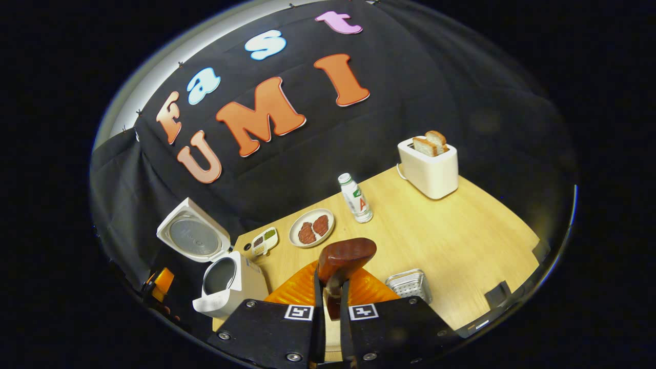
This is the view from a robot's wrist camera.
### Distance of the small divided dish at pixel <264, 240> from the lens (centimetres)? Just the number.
68.5

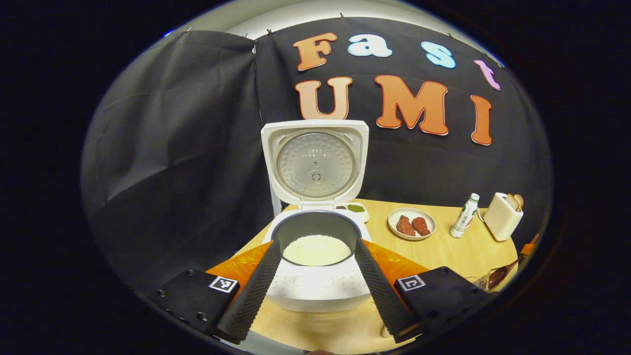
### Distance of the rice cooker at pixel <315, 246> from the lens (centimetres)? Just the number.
42.8

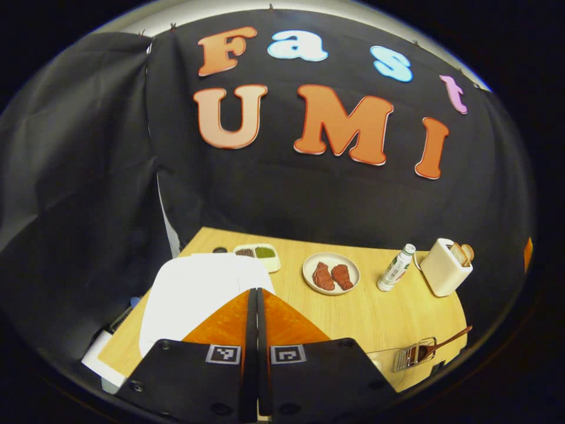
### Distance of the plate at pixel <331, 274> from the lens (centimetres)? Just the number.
62.5

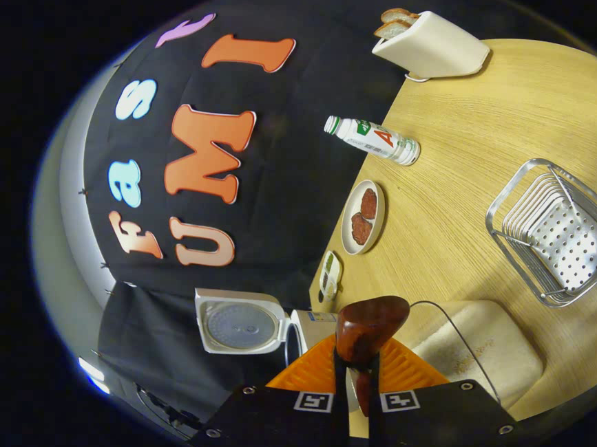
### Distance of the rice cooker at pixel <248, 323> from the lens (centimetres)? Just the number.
48.5

